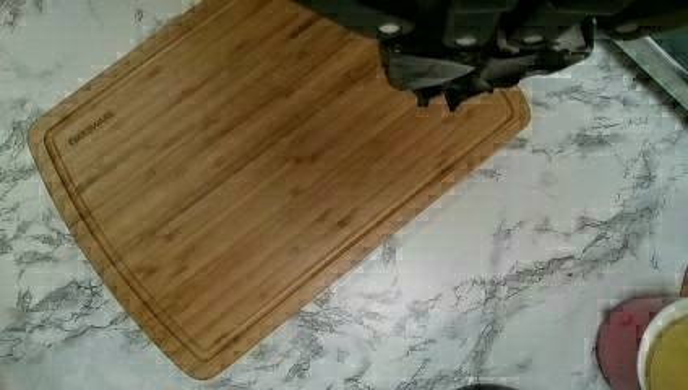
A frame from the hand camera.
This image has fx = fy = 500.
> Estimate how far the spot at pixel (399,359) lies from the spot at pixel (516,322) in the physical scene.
11.3cm
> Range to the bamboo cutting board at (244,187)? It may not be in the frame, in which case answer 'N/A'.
46.4cm
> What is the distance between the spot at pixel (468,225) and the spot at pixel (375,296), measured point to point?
11.0cm
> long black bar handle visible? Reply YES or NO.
NO
